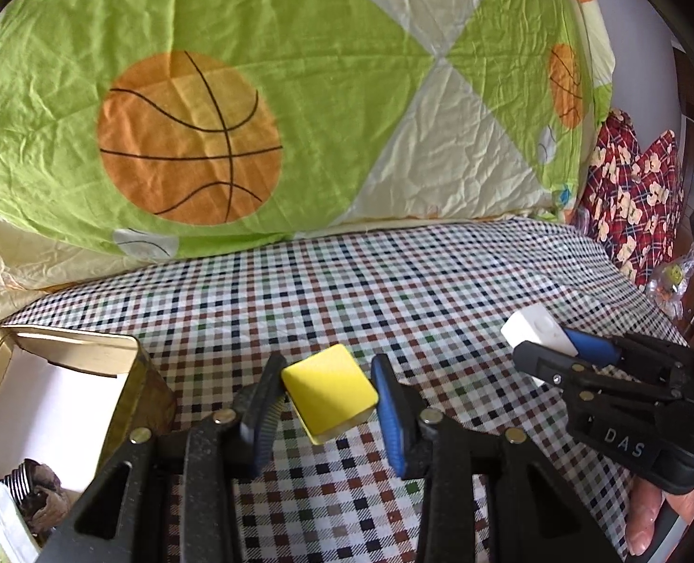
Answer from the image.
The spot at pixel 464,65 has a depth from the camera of 8.9 inches.
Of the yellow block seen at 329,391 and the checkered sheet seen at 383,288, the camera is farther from the checkered sheet.
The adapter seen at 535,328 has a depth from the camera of 5.7 inches.
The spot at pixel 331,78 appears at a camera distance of 7.8 inches.
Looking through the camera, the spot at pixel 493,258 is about 11.8 inches away.
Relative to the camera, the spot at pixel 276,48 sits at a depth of 6.5 inches.
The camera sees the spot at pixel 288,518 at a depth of 4.0 inches.
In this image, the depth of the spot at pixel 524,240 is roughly 13.5 inches.
